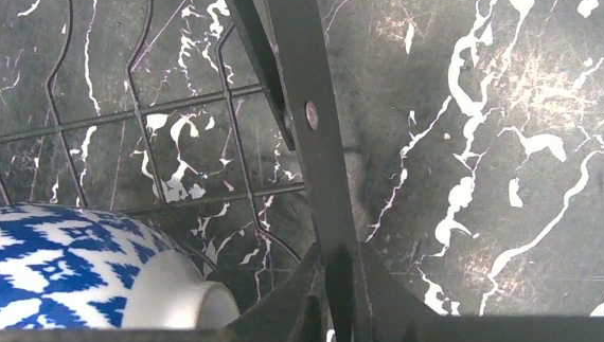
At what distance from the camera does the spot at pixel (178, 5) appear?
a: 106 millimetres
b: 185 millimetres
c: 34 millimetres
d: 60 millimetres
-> b
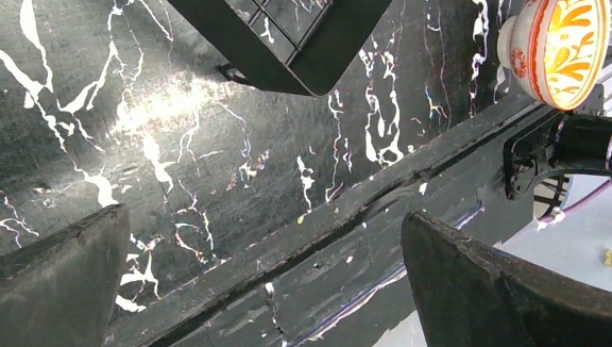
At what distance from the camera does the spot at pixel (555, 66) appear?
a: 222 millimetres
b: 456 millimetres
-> b
